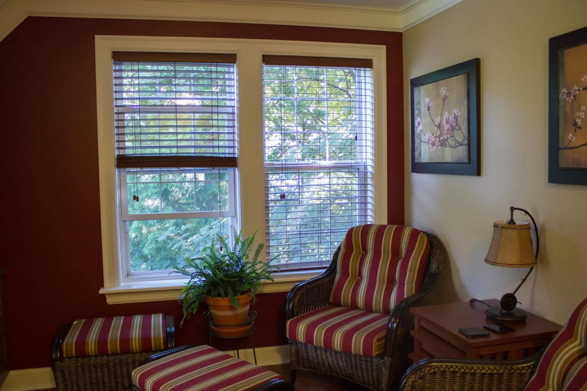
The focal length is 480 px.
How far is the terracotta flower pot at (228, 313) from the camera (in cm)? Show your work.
Opposite edges: (204, 300), (251, 300)
Real span ≈ 28.2 cm
Span in the image = 251 − 204 = 47 px
Distance from the camera = focal length × real span ÷ span in the image = 480 × 28.2 ÷ 47 = 288.0 cm
